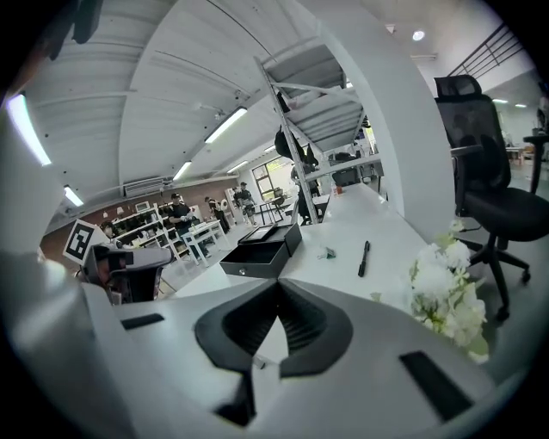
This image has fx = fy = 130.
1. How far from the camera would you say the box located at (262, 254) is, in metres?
0.506
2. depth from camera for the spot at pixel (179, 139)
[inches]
89.7
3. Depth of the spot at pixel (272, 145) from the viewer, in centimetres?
411.8
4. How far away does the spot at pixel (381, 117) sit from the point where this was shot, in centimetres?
29.6
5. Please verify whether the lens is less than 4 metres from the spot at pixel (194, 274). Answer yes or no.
Yes
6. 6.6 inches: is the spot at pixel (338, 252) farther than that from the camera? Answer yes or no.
Yes
